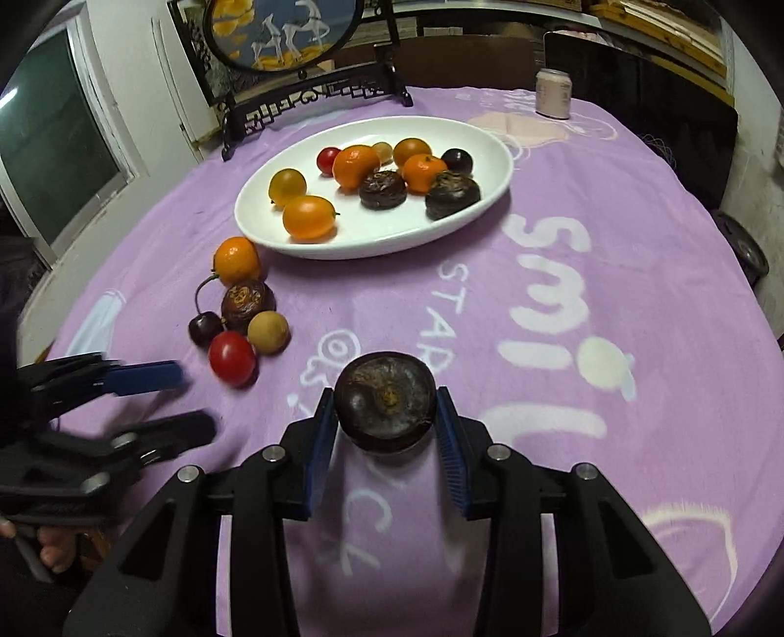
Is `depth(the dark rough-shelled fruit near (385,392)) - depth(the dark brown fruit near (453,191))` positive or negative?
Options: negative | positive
negative

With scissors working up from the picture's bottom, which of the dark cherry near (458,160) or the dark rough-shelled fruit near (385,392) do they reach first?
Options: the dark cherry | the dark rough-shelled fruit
the dark rough-shelled fruit

